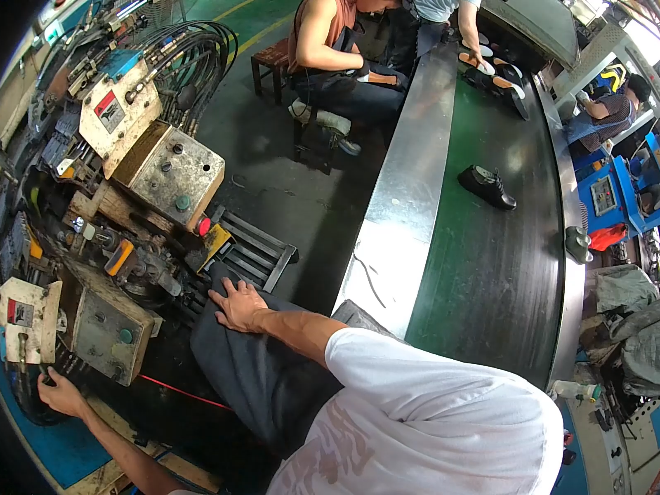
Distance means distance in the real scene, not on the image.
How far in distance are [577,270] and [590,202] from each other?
5.754 ft

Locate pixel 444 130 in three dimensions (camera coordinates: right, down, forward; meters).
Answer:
(0.468, -0.489, 0.902)

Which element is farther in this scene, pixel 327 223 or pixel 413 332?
pixel 327 223

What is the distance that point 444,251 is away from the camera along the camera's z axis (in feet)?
2.621

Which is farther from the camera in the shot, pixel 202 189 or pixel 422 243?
pixel 422 243

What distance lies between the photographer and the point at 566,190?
998 mm

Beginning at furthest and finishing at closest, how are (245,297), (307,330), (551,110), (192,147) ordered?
1. (551,110)
2. (192,147)
3. (245,297)
4. (307,330)

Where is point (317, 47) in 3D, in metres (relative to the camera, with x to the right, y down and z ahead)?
(-0.060, -0.636, 0.627)

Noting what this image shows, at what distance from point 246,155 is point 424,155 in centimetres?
125.1

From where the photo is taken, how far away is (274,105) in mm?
1719

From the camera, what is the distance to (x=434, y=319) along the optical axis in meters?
0.734

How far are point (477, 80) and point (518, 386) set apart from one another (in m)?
1.590

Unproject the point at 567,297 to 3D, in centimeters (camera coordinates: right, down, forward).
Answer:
(110.7, 25.0, 78.8)

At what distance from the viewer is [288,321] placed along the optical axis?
0.411m

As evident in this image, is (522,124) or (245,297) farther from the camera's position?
(522,124)

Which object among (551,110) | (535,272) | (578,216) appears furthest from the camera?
(551,110)

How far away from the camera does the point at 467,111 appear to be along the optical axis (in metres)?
0.994

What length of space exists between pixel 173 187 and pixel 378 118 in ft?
3.224

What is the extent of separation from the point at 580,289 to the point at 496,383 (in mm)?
1325

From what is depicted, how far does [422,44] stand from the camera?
1011mm

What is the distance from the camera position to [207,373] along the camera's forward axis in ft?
1.848

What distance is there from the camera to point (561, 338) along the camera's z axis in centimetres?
72.2

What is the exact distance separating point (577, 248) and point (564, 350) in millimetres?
537
